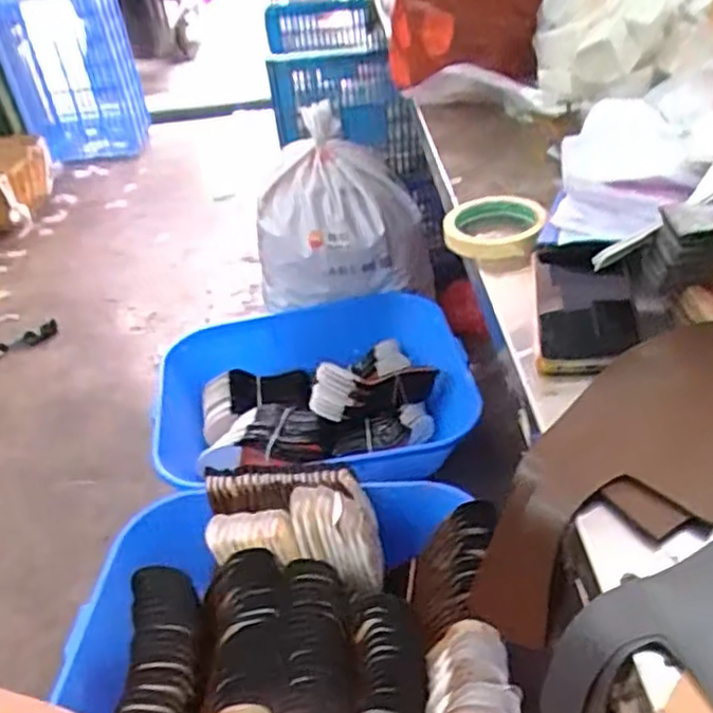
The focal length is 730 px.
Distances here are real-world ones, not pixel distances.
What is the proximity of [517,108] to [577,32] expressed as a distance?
10.3 cm

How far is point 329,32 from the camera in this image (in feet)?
6.965

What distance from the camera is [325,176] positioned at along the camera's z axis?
155.2 centimetres

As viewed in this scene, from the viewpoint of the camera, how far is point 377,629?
33.82 inches

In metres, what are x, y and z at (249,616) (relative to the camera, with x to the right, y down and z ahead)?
(-0.140, 0.340, 0.933)

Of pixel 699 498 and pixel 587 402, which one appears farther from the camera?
pixel 587 402

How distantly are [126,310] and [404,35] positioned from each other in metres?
1.373

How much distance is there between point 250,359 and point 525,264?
3.480 feet

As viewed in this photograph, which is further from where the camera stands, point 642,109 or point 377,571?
point 377,571

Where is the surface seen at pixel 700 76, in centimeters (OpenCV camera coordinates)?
(36.6, -29.6, 77.9)

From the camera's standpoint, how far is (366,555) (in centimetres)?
103.5

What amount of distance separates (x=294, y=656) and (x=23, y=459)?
106.7cm

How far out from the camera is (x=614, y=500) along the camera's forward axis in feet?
1.333

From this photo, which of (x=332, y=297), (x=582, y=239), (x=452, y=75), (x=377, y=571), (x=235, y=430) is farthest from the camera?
(x=332, y=297)

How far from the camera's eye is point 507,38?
937 millimetres

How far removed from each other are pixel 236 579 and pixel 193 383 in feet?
2.297

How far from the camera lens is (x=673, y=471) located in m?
0.406

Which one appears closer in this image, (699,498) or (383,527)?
(699,498)

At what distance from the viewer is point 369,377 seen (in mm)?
1472

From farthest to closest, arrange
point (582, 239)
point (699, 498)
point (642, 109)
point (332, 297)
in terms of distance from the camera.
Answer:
1. point (332, 297)
2. point (642, 109)
3. point (582, 239)
4. point (699, 498)

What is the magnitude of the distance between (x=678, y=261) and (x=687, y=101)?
0.336 m

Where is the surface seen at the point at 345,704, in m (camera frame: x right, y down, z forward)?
(-0.013, 0.398, 0.804)

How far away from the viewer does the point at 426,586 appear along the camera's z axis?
38.22 inches
